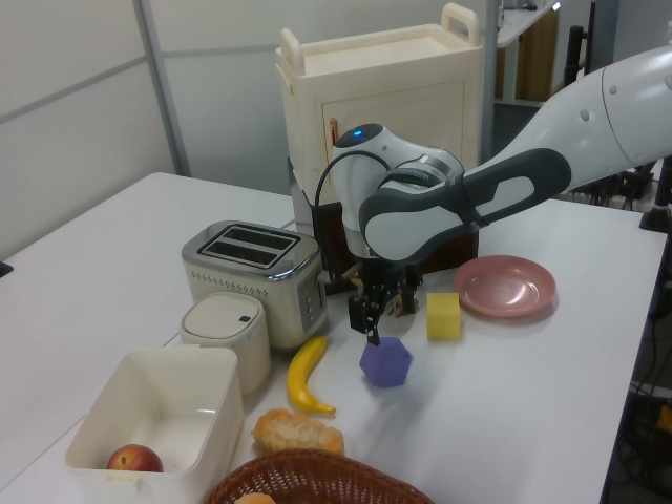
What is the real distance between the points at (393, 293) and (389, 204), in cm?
27.7
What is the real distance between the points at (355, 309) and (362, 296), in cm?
2.2
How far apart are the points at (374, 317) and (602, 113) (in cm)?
46.3
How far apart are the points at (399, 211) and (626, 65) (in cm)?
27.5
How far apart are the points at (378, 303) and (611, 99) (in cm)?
46.3
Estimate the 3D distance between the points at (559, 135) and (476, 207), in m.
0.112
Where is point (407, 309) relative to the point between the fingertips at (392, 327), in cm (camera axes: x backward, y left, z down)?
-2.0, -2.8, -2.7
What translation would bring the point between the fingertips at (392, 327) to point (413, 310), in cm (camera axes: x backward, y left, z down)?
-1.1, -3.5, -2.6
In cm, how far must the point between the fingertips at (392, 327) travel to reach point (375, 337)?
5.3
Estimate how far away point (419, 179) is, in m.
0.776
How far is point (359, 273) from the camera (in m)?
0.954
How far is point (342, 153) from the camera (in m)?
0.826
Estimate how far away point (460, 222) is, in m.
0.716
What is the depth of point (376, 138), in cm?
81.8
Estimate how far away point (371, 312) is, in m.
0.980
